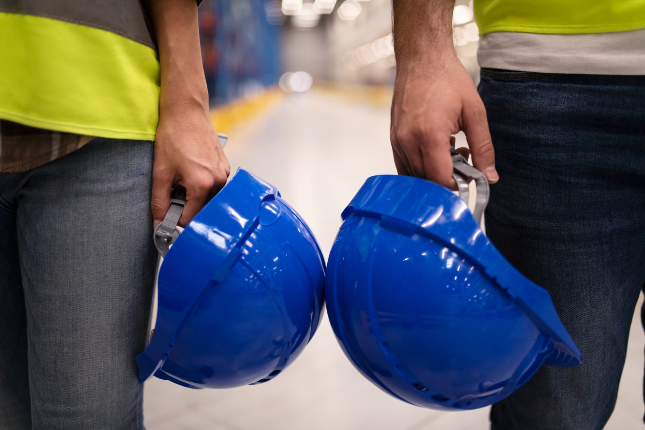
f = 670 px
The blue hard hat @ x=435, y=300 is approximately 10 in in width.
